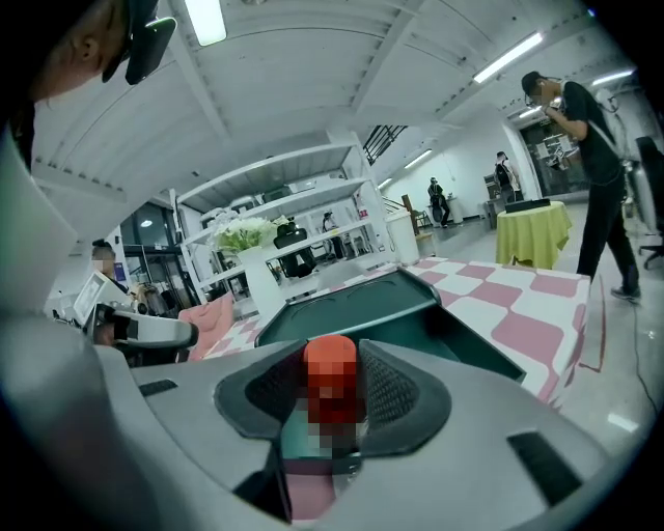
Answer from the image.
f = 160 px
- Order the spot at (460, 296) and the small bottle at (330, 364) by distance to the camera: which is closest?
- The small bottle at (330, 364)
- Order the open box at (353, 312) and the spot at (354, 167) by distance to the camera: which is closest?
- The open box at (353, 312)
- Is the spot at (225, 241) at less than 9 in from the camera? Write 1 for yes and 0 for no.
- 0
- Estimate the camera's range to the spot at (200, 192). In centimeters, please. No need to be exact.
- ~117 cm
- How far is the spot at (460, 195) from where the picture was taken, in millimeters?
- ~3467 mm
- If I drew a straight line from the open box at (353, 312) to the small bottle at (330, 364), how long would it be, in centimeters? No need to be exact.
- ~12 cm
